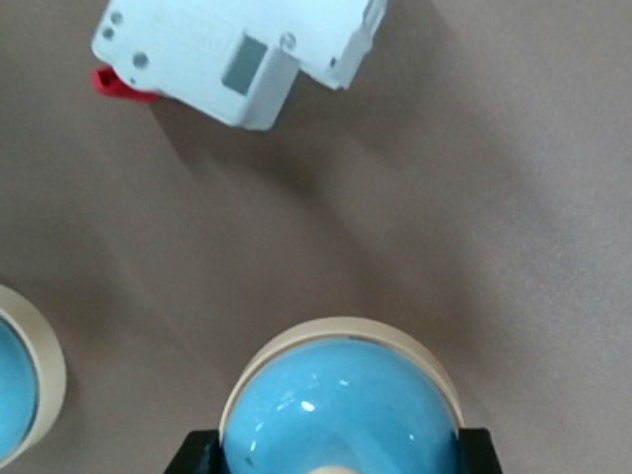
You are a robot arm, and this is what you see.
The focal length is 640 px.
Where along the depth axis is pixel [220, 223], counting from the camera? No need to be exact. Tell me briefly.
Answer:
The distance between the lens and pixel [220, 223] is 207 mm.
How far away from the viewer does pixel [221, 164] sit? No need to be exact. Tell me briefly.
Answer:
From the lens, pixel [221, 164] is about 205 mm away.
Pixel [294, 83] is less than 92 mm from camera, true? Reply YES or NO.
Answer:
NO
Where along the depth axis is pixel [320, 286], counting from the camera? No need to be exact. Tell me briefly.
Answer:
Pixel [320, 286] has a depth from the camera of 204 mm.
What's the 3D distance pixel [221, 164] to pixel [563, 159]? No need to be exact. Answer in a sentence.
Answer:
The segment joining pixel [221, 164] and pixel [563, 159] has a length of 106 mm.
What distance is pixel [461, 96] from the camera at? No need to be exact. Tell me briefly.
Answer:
Pixel [461, 96] lies at roughly 190 mm from the camera.
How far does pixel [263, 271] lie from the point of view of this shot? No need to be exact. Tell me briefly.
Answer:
The z-distance from the camera to pixel [263, 271] is 207 mm.
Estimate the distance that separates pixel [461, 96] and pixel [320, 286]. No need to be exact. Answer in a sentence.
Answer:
The real-world distance between pixel [461, 96] and pixel [320, 286] is approximately 73 mm.
